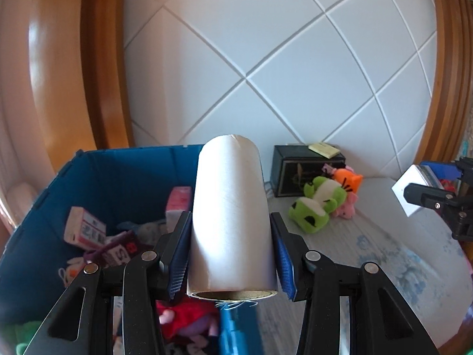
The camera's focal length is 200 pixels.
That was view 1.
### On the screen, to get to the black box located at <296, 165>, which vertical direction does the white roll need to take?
up

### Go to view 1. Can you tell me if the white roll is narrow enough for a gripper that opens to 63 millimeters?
yes

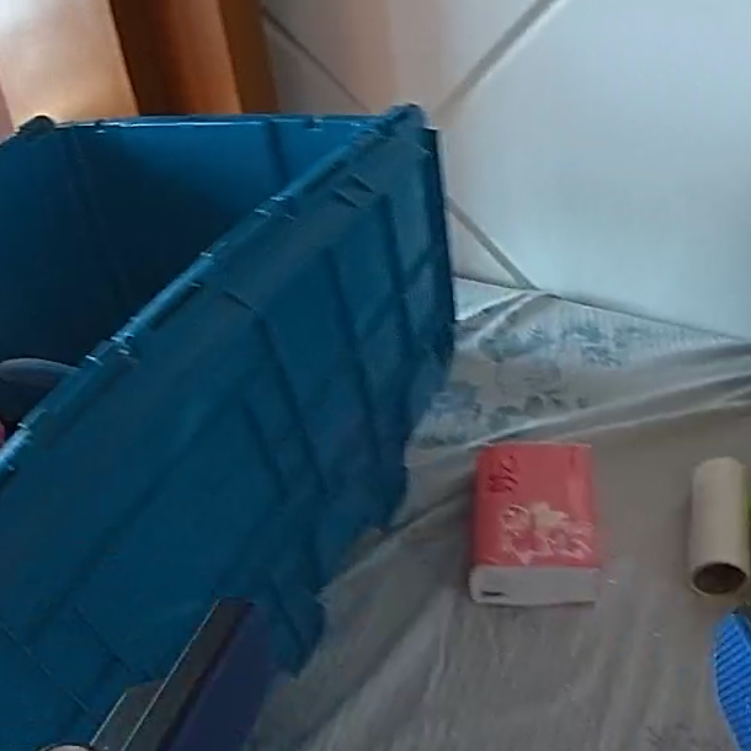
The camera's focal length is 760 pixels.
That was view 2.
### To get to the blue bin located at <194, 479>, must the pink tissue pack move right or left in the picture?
left

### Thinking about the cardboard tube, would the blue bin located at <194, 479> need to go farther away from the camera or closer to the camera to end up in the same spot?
farther

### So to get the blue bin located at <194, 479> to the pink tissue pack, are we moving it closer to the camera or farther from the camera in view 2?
farther

